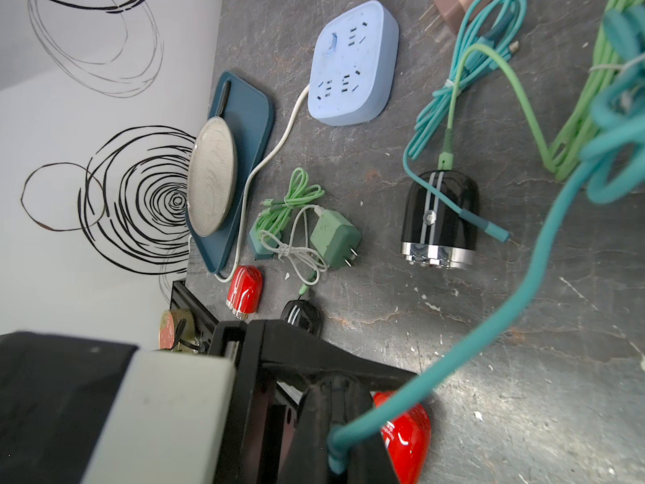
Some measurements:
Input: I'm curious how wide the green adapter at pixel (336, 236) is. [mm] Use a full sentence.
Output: To grasp the green adapter at pixel (336, 236), the gripper must open about 54 mm.
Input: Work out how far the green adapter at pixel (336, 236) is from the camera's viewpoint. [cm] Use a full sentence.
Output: The green adapter at pixel (336, 236) has a depth from the camera of 28.4 cm.
